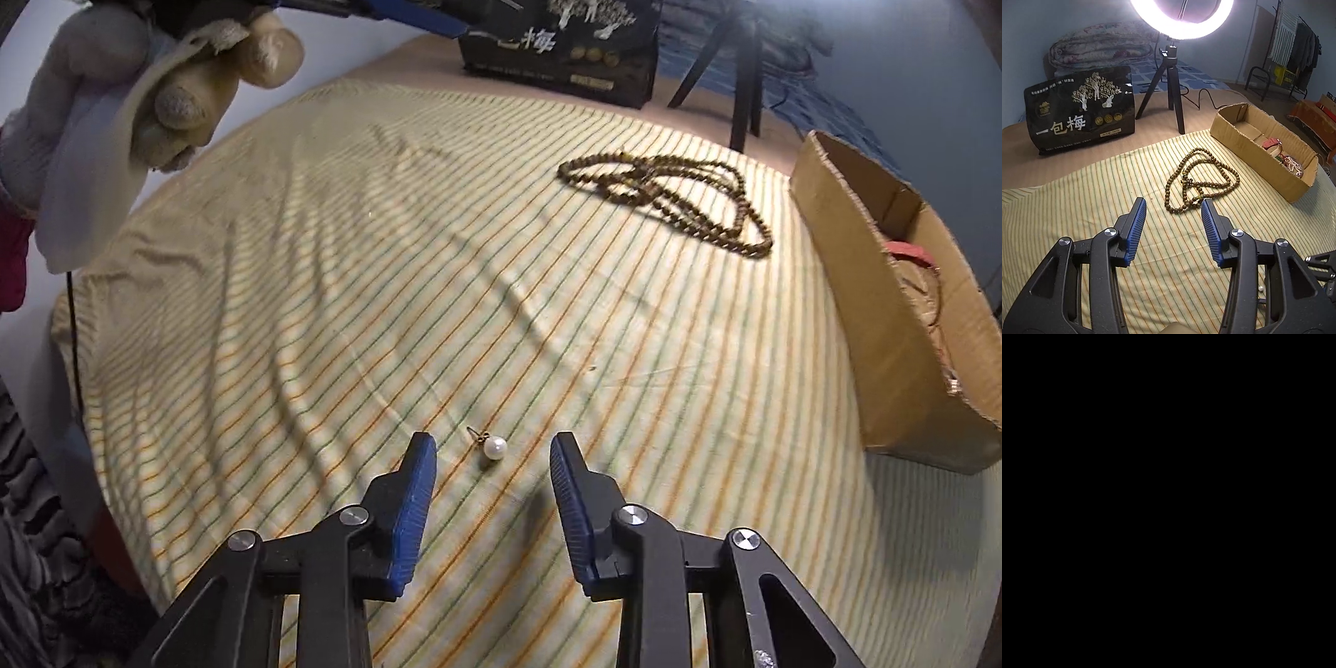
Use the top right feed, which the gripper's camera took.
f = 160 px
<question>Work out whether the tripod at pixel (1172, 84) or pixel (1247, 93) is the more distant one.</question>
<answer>pixel (1247, 93)</answer>
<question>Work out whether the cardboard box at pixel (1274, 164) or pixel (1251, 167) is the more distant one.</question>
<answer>pixel (1251, 167)</answer>
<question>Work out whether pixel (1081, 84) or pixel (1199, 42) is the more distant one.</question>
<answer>pixel (1199, 42)</answer>
